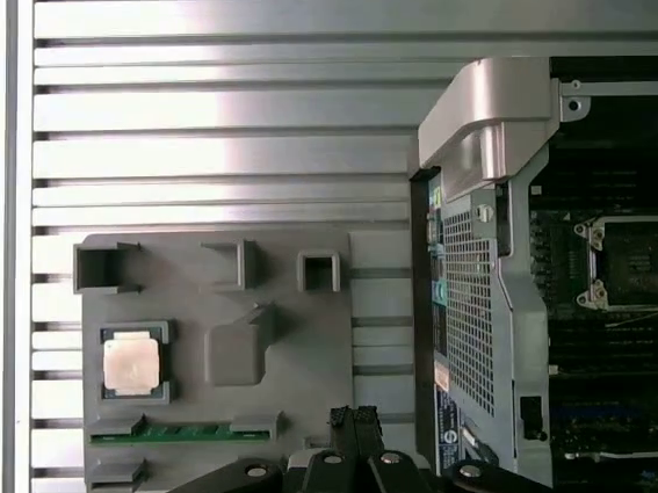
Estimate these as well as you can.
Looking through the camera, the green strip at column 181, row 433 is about 35.1 centimeters away.
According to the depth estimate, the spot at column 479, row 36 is 39.1 centimeters from the camera.
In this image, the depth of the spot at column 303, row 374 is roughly 37.2 centimeters.
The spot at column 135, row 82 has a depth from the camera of 38.5 centimeters.
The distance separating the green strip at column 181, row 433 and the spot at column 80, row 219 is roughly 19.3 centimeters.
